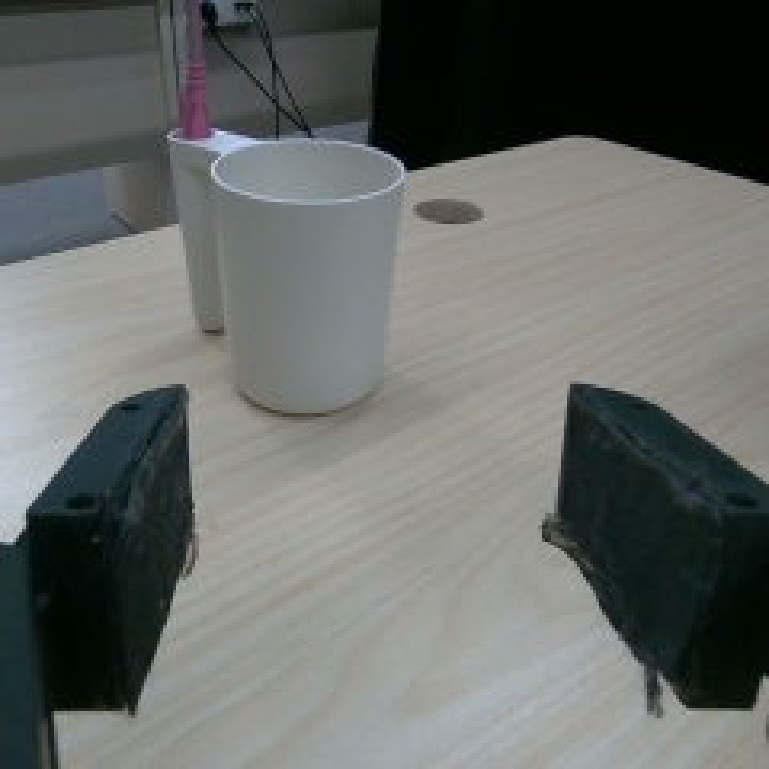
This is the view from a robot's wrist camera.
1. Jaw opening for the white cup at (309, 273)? Use centimeters.
That'd be about 6.7 cm.
2. how big is the white cup at (309, 273) lengthwise
Use centimeters.
It measures roughly 11.7 cm.
3. If I'm looking through this camera, how far away is the white cup at (309, 273)? Use centimeters.
The camera is 25.3 cm from the white cup at (309, 273).
